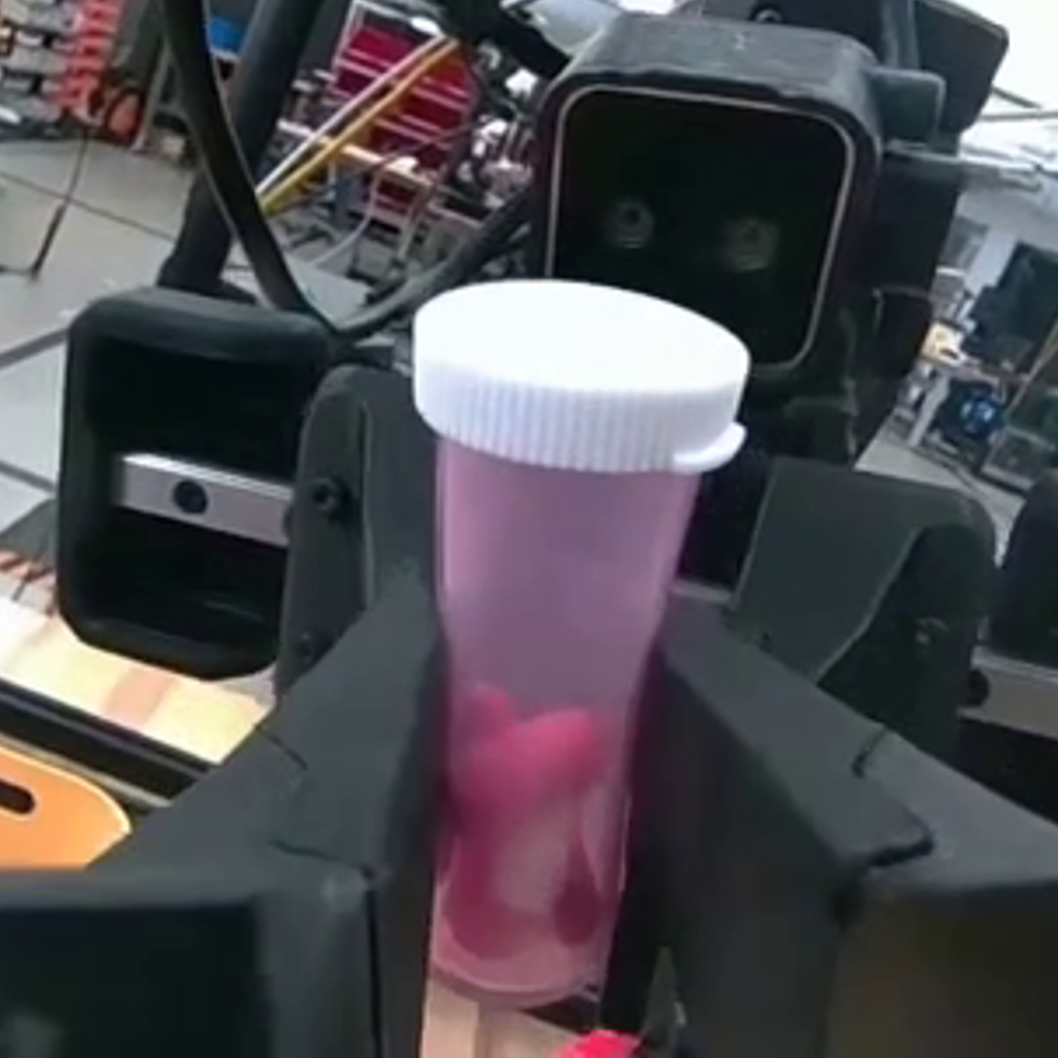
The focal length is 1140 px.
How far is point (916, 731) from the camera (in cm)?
14.5
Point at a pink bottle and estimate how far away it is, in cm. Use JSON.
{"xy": [581, 378], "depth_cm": 7.8}
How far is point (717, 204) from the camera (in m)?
0.17
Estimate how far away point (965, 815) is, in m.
0.06
